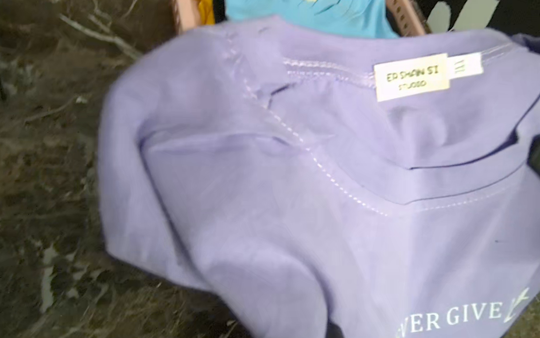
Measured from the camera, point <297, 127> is 11.4 cm away.
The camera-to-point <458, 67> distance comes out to 14.4 cm.
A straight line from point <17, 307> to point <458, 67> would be 29.9 cm long.
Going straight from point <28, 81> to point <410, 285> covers 31.7 cm.
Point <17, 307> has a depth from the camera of 21.3 cm.
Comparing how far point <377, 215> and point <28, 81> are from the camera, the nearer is point <377, 215>.
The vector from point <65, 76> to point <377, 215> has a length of 28.5 cm.
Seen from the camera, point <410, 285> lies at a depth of 13.8 cm.
